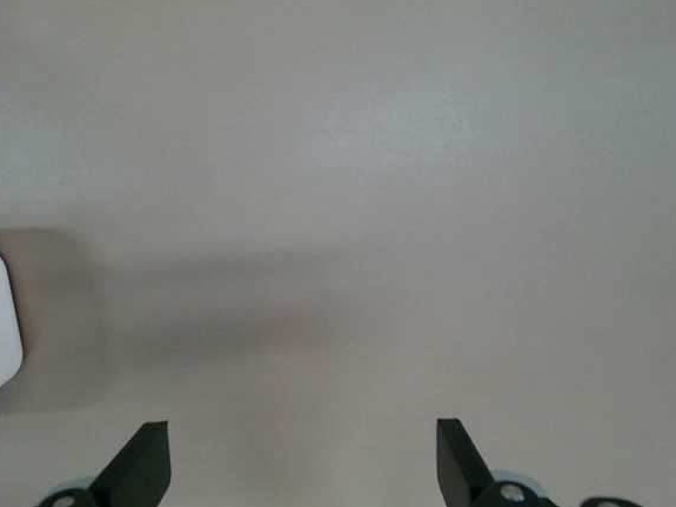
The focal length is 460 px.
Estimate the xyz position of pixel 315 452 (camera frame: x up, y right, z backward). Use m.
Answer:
(-0.282, -0.032, -0.638)

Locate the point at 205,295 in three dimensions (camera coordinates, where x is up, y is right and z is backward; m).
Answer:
(-0.056, -0.177, -0.602)

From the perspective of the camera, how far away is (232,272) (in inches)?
23.53

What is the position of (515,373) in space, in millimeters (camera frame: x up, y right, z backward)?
(-165, 243, -622)

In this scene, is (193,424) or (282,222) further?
(193,424)

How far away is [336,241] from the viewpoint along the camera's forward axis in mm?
592

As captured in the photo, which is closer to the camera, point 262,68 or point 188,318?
point 262,68

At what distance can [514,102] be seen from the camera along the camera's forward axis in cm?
56.7

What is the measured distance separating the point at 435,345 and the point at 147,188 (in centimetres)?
43.1

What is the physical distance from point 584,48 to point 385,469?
612mm

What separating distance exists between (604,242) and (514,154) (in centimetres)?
16.9

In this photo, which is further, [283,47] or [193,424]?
[193,424]

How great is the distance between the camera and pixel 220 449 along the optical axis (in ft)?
2.089

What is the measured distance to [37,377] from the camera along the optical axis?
0.617 m

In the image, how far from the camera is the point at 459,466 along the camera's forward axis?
0.124m

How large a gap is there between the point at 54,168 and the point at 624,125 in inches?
28.47

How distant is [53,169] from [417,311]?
0.506 m

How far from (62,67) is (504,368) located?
69.0 cm

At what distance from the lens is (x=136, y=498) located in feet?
0.416

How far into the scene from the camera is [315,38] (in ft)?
1.818

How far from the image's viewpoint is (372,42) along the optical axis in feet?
1.822
